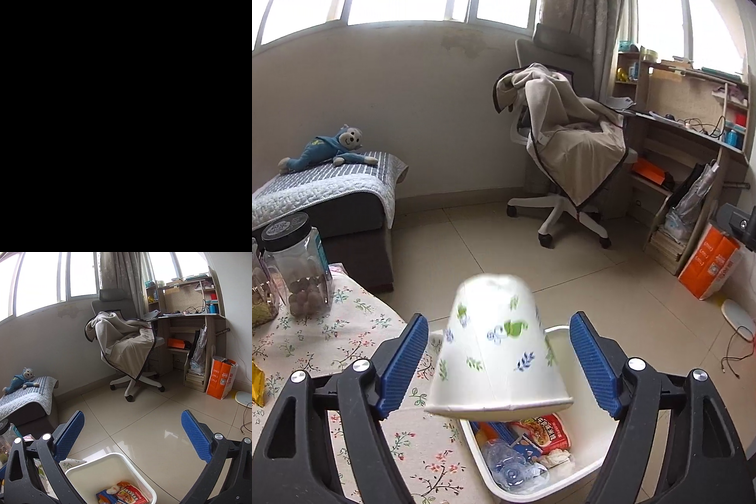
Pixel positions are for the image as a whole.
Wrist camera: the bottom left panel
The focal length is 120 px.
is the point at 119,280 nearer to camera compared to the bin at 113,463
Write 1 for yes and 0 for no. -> 0
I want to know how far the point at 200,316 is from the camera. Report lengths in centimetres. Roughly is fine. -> 73 cm.
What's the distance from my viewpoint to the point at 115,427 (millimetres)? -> 780 mm.
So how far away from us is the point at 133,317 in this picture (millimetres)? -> 1231 mm.
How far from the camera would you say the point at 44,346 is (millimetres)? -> 974 mm.
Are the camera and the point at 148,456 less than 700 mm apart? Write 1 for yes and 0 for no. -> 1
